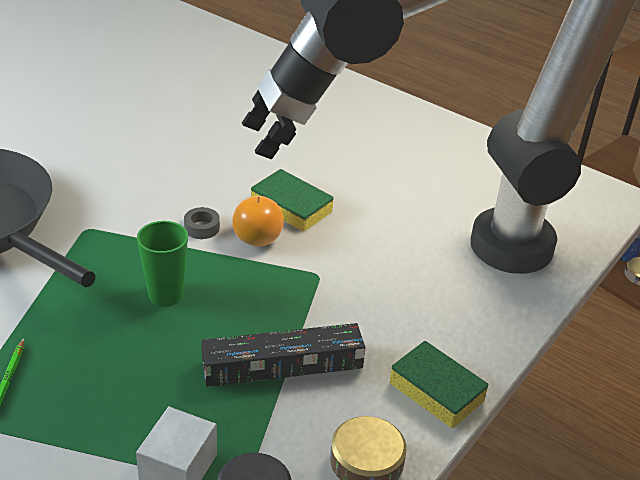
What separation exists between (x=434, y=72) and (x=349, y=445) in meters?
2.393

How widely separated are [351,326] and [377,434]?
0.170m

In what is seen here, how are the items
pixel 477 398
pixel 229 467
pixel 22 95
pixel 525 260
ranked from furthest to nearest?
pixel 22 95 → pixel 525 260 → pixel 477 398 → pixel 229 467

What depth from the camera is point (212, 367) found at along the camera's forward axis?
1.161m

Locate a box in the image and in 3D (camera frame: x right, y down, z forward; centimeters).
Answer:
(177, 448), at (-15.3, 22.4, 103.8)

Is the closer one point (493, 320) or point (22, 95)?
point (493, 320)

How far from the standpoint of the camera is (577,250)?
143.3 centimetres

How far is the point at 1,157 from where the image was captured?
147.0 centimetres

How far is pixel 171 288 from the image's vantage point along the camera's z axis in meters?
1.265

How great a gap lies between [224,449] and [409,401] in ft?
0.774

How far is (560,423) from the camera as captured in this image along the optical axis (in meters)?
2.120

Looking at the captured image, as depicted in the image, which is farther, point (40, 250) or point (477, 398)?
point (40, 250)

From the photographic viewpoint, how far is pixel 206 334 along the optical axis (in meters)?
1.251

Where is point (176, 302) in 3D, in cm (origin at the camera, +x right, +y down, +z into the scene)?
(-19.2, 8.4, 129.0)

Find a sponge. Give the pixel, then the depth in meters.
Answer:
(295, 199), 1.441 meters

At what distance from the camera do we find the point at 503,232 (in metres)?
1.376

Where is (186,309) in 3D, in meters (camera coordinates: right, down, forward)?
(-0.178, 0.093, 1.285)

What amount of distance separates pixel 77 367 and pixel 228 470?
1.069 feet

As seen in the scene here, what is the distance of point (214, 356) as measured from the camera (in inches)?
45.95
